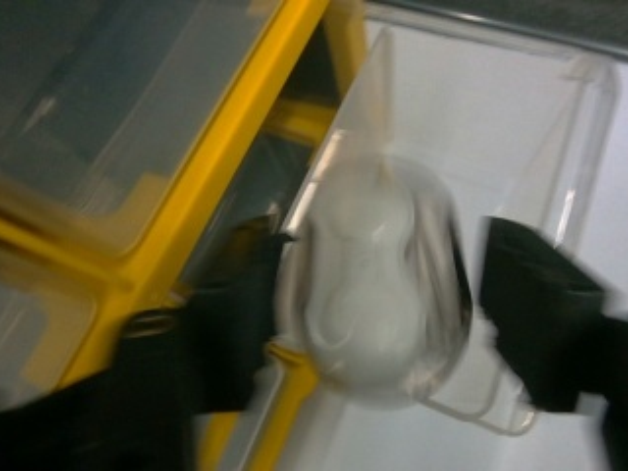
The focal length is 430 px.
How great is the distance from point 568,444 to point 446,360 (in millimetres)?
244

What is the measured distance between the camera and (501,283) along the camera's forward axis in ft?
0.26

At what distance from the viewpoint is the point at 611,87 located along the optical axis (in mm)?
336

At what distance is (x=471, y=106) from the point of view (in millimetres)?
355

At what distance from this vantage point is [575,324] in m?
0.07

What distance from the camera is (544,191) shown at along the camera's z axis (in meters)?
0.32

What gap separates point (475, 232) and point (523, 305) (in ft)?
0.84

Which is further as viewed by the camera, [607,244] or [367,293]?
[607,244]

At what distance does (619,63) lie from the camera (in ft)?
1.13

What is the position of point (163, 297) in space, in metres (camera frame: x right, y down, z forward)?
(-0.040, 0.017, 0.118)

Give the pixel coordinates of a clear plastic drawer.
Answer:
(550, 126)

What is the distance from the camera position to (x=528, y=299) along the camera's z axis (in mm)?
71

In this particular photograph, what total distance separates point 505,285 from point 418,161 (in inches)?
11.05

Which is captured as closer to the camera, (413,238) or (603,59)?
(413,238)

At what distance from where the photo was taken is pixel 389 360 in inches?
2.99

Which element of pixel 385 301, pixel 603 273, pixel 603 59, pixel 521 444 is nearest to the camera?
pixel 385 301

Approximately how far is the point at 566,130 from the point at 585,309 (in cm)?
32.5

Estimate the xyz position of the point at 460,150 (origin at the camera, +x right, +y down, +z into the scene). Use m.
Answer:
(0.120, -0.070, 0.342)
